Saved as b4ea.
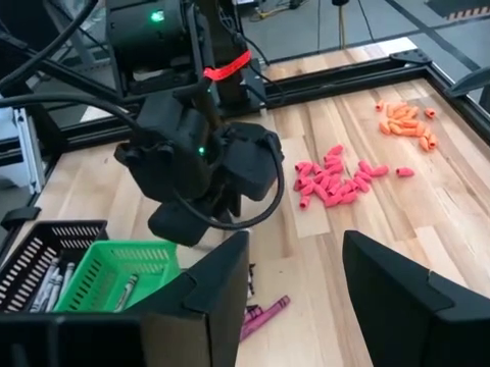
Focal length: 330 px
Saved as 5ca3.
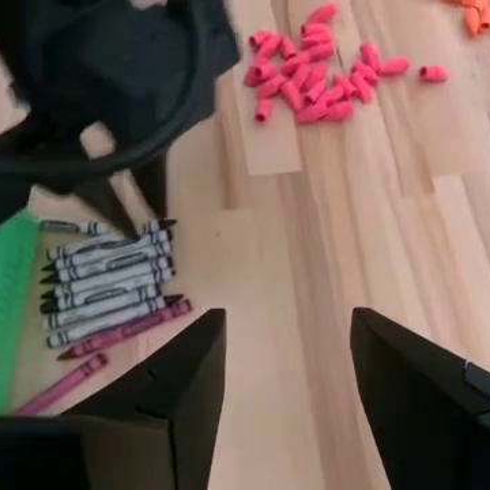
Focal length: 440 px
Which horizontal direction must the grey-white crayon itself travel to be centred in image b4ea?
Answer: Right
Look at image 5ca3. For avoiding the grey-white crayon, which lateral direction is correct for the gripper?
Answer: Right
